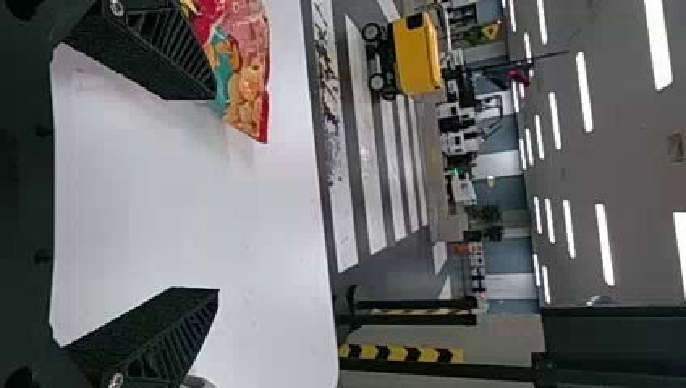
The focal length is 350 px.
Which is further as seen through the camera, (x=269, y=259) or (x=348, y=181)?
(x=348, y=181)

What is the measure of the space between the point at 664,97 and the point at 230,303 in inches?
171.78

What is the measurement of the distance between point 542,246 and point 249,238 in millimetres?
12295

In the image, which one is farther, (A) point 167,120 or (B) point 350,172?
(B) point 350,172

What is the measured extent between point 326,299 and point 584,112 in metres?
6.378

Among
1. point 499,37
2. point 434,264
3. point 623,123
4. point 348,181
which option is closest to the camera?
point 348,181

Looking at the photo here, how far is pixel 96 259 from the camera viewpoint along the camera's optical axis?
0.256m

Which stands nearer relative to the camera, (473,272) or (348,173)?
(348,173)

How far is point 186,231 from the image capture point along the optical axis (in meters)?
0.337

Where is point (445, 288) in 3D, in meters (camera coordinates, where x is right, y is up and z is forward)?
(2.043, -2.024, 7.378)

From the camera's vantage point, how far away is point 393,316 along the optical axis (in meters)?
2.171

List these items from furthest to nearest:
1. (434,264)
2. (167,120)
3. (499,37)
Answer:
1. (499,37)
2. (434,264)
3. (167,120)

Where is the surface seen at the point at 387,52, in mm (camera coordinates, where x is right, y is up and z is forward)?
(407, 1465, 3663)

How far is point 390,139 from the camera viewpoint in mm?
4296

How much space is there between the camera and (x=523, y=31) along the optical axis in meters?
9.470

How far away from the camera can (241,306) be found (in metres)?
0.396

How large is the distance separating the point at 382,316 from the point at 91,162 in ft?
6.993

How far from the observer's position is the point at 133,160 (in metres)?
0.293

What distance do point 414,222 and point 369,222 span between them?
213.7cm

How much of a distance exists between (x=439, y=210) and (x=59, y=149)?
707.7cm

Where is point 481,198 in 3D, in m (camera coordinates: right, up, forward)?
(5.272, -0.220, 13.938)

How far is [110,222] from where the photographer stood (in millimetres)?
270

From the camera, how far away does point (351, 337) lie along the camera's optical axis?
246.0cm
